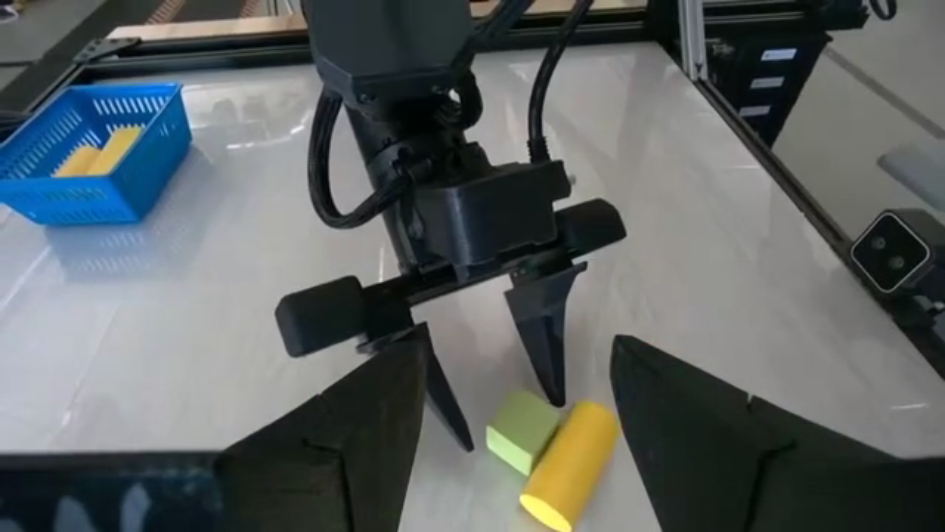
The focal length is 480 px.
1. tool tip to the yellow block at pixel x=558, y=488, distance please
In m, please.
Something like 0.153 meters.
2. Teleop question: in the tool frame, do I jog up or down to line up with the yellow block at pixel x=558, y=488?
Move down.
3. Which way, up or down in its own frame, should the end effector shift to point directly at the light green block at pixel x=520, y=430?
Go down.
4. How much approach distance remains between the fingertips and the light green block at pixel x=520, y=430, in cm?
Around 10.8 centimeters to go.
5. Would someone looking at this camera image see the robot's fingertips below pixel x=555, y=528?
No.
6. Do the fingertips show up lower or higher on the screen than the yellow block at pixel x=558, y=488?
The fingertips are higher in the photo.
